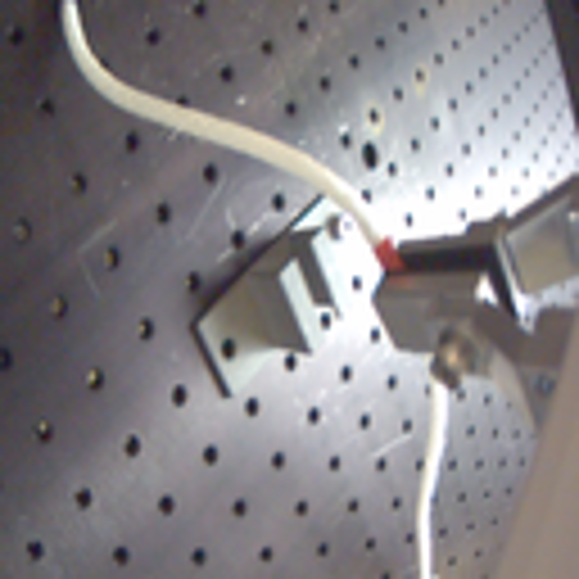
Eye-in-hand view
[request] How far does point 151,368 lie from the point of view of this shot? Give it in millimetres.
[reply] 180 millimetres.
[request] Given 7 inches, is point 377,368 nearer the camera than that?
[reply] No.
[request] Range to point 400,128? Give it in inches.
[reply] 10.3 inches.
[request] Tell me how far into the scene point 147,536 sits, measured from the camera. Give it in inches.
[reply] 7.0 inches.
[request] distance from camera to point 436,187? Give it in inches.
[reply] 11.1 inches.
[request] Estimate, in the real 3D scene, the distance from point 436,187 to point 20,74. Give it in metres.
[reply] 0.231 metres.
